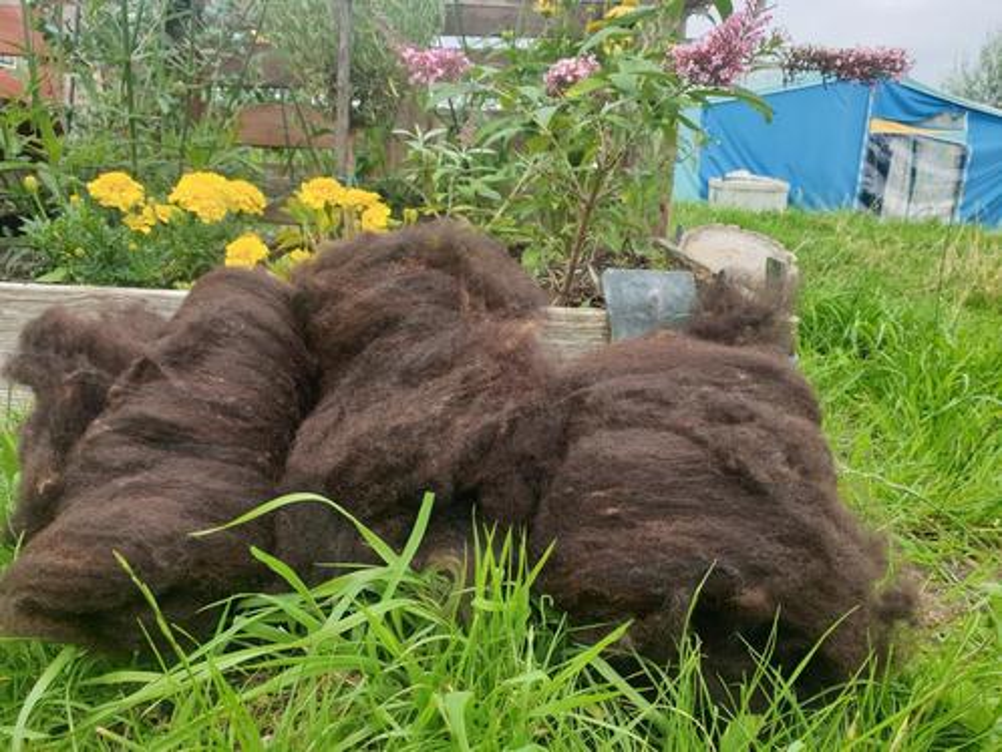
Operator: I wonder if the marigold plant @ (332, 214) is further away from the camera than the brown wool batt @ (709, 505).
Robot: yes
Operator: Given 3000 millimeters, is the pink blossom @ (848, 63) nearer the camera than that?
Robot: yes
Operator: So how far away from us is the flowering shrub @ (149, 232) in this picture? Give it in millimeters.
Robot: The depth of the flowering shrub @ (149, 232) is 1919 millimeters.
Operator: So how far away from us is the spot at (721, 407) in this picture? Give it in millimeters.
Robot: In camera coordinates, the spot at (721, 407) has a depth of 1322 millimeters.
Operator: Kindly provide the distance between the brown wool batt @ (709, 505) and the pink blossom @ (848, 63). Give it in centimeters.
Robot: The brown wool batt @ (709, 505) and the pink blossom @ (848, 63) are 96.8 centimeters apart.
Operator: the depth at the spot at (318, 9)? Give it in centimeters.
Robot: Along the camera's viewing axis, the spot at (318, 9) is 235.5 centimeters out.
